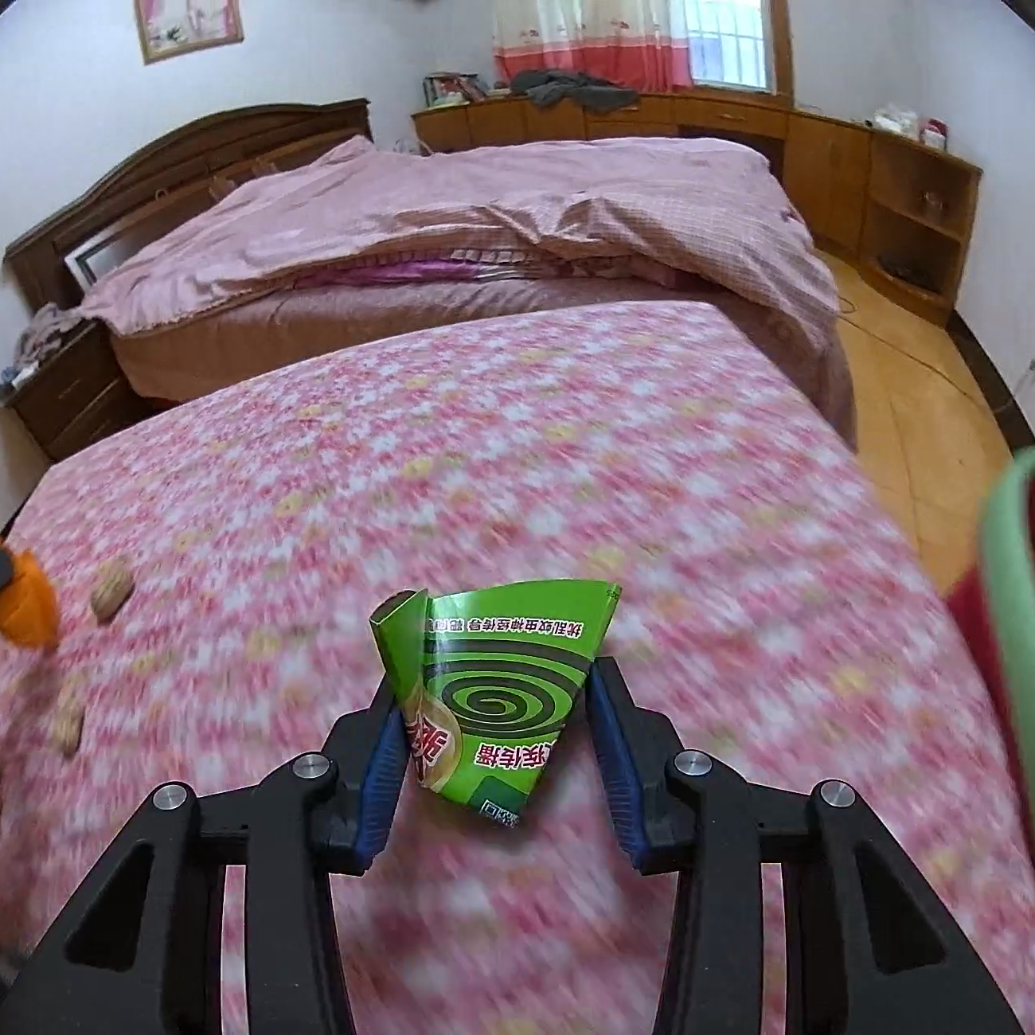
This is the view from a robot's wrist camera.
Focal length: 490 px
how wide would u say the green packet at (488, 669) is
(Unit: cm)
5.0 cm
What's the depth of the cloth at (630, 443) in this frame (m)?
0.193 m
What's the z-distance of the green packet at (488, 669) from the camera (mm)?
112 mm
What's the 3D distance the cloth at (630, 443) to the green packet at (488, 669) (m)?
0.120 m
